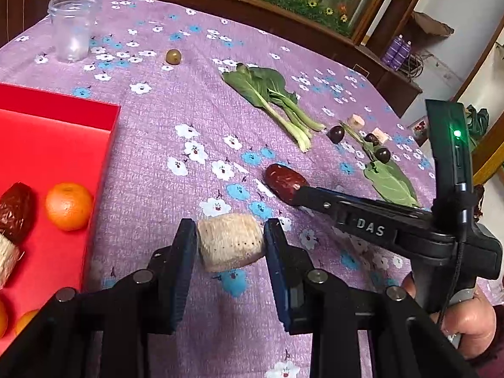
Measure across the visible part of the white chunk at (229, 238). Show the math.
Real span ≈ 2.6 cm
Endpoints: (225, 214), (236, 268)
Span in pixels = √((236 − 225)² + (268 − 214)²) = 55 px
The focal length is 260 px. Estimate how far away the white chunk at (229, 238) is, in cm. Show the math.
Depth = focal length × real span ÷ span in pixels = 260 × 2.6 ÷ 55 = 12.3 cm
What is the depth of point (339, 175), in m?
0.32
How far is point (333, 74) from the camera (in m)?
0.62
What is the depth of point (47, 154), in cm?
19.1
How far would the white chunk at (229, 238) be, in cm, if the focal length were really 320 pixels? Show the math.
Depth = focal length × real span ÷ span in pixels = 320 × 2.6 ÷ 55 = 15.1 cm
